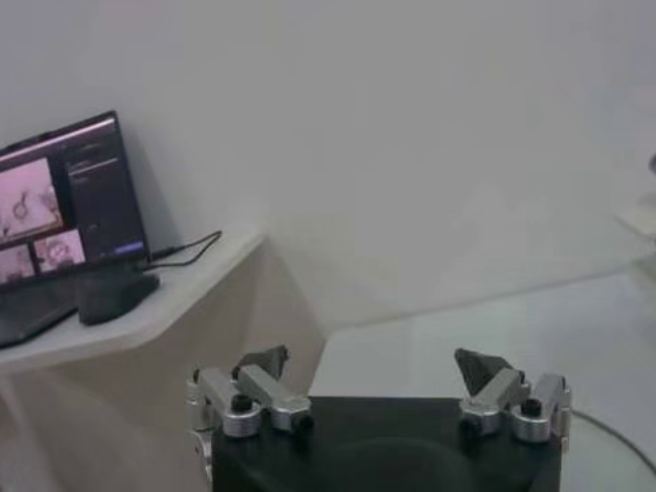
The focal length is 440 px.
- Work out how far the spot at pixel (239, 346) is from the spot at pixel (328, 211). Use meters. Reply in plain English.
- approx 0.314 m
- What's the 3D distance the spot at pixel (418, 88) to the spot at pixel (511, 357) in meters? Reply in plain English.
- The distance is about 0.398 m.
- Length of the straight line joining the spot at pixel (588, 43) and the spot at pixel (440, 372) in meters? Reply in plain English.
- Best guess: 0.493 m.
